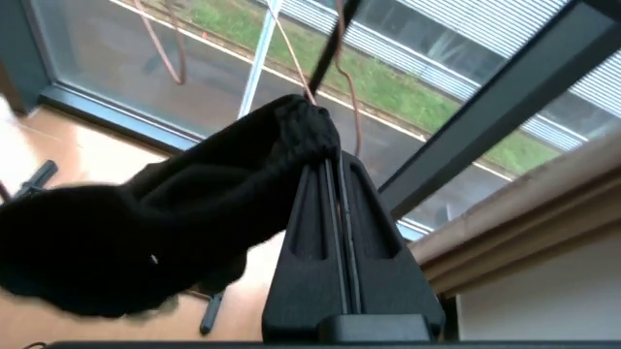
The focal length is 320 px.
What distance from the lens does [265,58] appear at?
3.460 feet

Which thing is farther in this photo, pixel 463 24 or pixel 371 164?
pixel 371 164

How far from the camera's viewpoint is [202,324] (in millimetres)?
1051

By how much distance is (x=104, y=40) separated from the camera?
113.4 centimetres

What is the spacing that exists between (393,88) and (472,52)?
245 mm

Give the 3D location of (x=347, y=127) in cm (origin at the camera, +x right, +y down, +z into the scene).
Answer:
(15.6, -17.9, 120.1)

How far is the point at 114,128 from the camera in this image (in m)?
1.338

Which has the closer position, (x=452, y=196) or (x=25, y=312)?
(x=25, y=312)

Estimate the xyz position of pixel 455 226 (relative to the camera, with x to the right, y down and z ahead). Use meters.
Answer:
(0.539, 0.190, 1.132)

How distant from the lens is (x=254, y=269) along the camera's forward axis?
1248mm

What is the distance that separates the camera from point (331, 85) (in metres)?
1.074

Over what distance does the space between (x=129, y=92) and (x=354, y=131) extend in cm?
95.2

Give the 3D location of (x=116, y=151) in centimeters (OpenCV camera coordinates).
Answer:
(-79.4, -9.4, 130.3)

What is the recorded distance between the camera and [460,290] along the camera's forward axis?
1271 mm

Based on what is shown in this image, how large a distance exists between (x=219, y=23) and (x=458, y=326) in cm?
150.9

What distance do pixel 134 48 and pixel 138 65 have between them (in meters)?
0.071

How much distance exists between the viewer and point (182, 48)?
1.093 metres

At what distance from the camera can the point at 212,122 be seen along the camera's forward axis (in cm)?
134.7

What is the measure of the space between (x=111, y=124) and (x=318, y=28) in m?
0.976

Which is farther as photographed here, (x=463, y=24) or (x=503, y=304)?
(x=503, y=304)

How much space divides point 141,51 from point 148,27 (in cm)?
12.6
